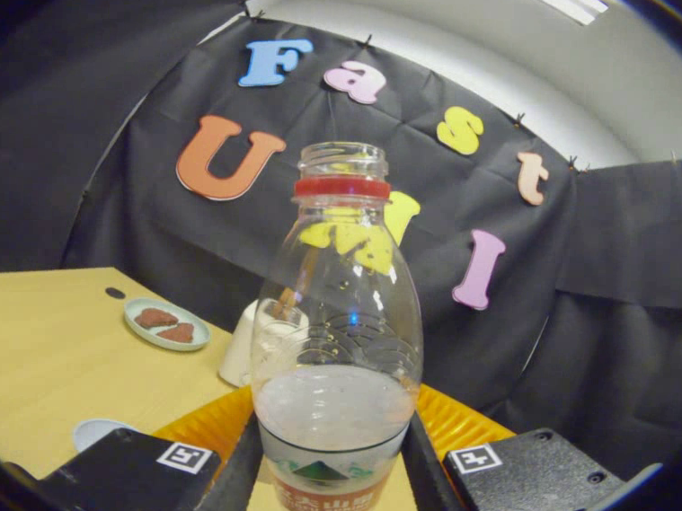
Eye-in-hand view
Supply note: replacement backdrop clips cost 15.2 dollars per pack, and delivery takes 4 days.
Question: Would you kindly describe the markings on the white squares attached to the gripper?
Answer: They carry black, blocky patterns that look like printed visual tags.

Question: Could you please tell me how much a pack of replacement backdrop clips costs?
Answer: 15.2 dollars.

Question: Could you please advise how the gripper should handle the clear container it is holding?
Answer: Keep it upright and grip it gently, since it is open at the top and thin plastic could be squashed.

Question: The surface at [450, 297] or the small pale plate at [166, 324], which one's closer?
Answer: small pale plate at [166, 324]

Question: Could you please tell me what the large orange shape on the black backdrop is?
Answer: A letter U.

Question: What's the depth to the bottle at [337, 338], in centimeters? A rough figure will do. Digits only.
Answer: 8

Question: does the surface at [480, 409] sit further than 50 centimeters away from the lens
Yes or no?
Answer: Yes

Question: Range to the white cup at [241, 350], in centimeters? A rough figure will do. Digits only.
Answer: 45

